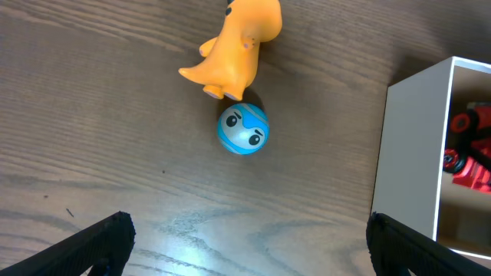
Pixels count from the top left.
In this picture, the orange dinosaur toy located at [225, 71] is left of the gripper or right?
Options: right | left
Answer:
left
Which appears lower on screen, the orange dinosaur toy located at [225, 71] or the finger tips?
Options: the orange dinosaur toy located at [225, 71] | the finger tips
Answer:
the finger tips
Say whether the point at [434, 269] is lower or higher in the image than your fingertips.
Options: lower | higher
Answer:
lower
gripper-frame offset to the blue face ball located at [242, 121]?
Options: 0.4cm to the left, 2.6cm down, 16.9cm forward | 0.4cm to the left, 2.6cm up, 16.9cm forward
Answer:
0.4cm to the left, 2.6cm down, 16.9cm forward
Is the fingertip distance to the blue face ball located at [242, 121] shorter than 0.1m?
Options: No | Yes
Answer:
No
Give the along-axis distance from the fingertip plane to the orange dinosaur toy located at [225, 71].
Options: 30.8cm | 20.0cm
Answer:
20.0cm
